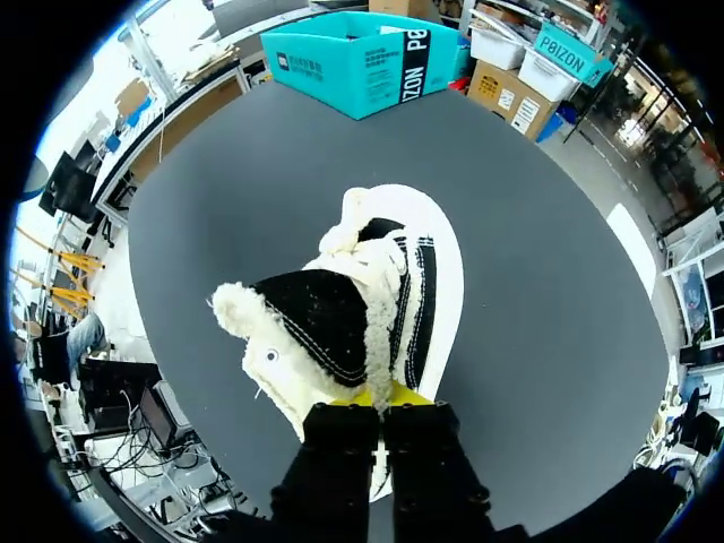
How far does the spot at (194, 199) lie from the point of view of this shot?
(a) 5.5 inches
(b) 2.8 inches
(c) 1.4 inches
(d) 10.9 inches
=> d
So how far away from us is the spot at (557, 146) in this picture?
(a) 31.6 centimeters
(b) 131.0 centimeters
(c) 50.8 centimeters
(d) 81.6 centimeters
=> b
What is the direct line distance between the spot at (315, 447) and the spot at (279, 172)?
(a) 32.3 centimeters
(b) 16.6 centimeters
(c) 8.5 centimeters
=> a
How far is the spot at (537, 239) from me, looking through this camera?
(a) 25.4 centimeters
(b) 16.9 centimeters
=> a
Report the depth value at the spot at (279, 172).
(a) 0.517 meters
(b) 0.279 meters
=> b
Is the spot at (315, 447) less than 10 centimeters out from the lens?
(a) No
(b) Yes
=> b
